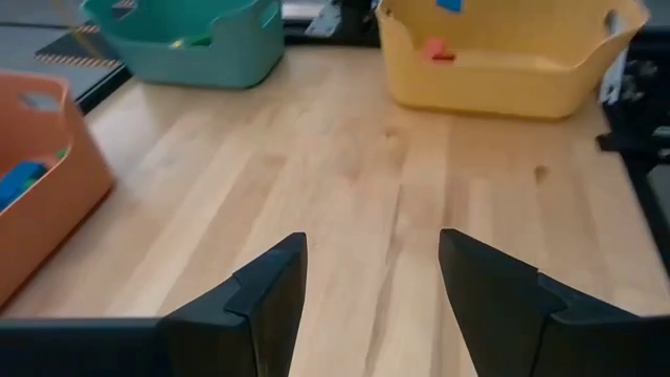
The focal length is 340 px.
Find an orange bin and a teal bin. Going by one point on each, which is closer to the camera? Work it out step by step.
Orange bin: pixel (40, 132), depth ≈ 40.3 cm
Teal bin: pixel (226, 47), depth ≈ 46.2 cm
Compare the depths: 40.3 < 46.2
Answer: orange bin
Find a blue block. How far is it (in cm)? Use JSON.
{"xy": [28, 171], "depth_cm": 38.6}
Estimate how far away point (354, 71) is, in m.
0.533
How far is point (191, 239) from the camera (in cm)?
34.4
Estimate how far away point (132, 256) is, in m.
0.336
